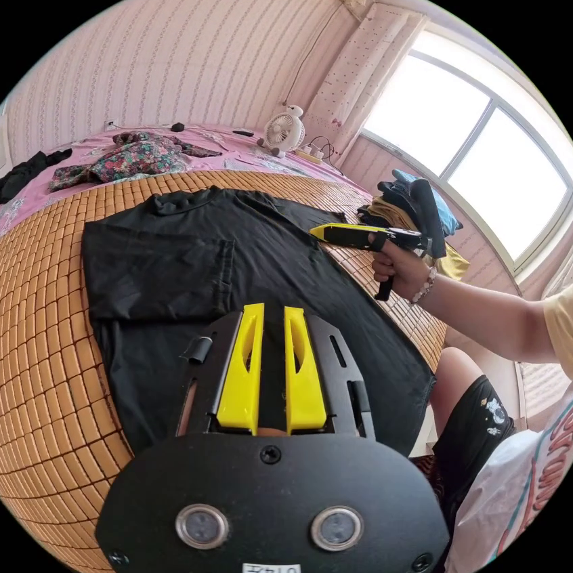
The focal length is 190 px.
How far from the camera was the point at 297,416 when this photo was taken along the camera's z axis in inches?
2.27

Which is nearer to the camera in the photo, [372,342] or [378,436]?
[378,436]

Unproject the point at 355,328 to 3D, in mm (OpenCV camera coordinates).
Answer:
(117, 68, 302)

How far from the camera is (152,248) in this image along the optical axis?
0.251 meters

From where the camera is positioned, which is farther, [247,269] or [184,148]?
[184,148]

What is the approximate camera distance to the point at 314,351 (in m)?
0.086

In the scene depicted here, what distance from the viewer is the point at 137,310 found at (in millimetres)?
186

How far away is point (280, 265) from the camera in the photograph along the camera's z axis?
1.100ft

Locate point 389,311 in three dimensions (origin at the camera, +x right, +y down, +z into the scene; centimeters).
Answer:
(22.0, 5.1, 37.3)

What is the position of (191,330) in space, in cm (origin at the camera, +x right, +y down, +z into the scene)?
(-11.3, 5.1, 20.5)

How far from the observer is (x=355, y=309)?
0.332 metres

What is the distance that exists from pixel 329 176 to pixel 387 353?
0.983m

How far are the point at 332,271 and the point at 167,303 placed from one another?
11.75 inches

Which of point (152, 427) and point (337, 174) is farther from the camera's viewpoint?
point (337, 174)

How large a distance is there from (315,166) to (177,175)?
0.848m

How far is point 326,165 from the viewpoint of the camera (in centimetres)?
114.4

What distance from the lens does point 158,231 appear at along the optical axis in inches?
10.87

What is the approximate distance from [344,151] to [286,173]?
3.526ft

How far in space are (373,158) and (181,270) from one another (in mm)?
1763

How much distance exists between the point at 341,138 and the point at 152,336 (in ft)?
6.113

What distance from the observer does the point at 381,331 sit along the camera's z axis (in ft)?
1.057

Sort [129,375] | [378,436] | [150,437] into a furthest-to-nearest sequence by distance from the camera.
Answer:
[378,436]
[129,375]
[150,437]

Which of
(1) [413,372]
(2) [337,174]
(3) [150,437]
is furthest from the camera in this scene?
(2) [337,174]
